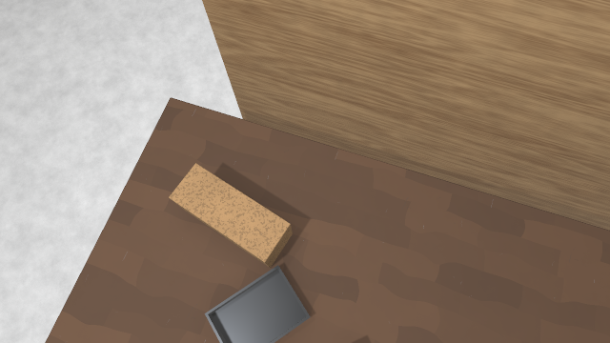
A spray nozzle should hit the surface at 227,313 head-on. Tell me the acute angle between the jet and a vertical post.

About 0 degrees

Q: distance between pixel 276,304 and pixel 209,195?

About 20 cm

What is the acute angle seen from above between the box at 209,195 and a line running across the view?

About 33 degrees

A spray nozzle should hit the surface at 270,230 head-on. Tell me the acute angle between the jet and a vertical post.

About 0 degrees

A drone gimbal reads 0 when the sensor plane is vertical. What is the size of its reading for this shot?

About 71 degrees

